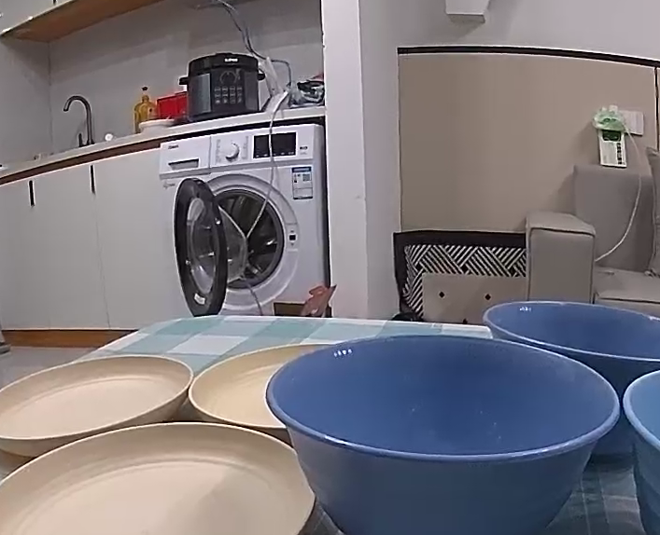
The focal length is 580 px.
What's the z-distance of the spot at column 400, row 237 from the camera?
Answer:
236 centimetres.
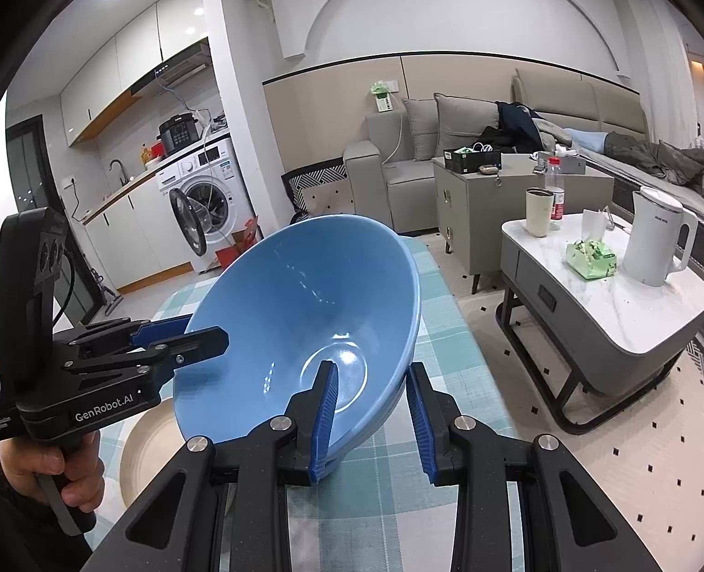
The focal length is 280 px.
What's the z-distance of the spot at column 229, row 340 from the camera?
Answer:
19 centimetres.
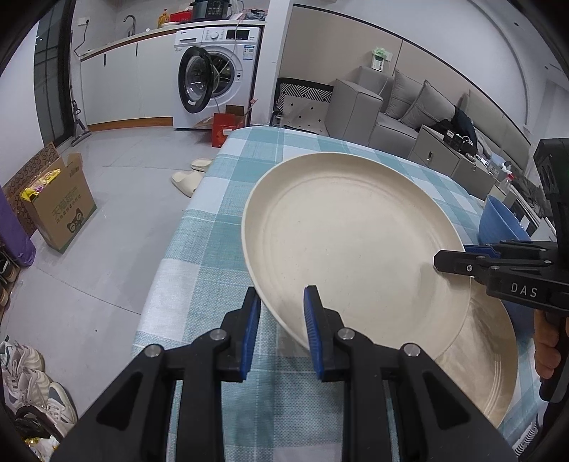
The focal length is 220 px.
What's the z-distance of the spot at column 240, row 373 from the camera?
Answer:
6 centimetres.
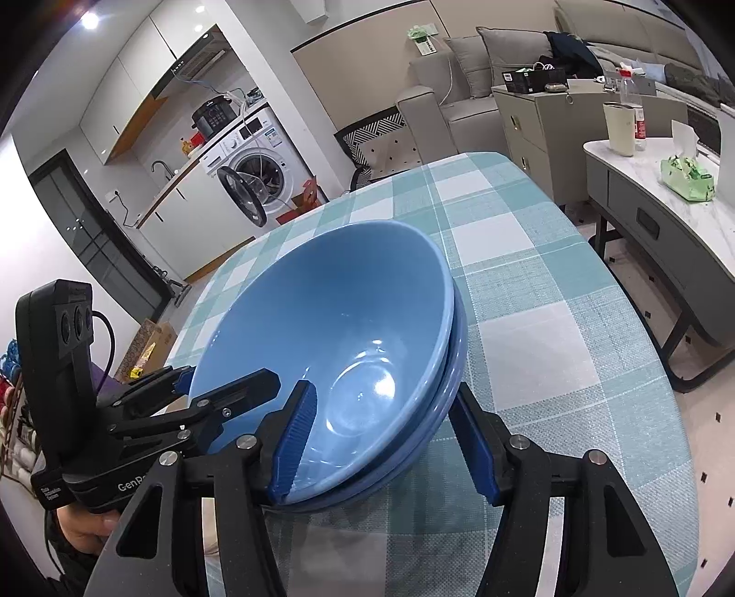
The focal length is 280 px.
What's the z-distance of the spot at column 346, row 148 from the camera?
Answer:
180 centimetres.
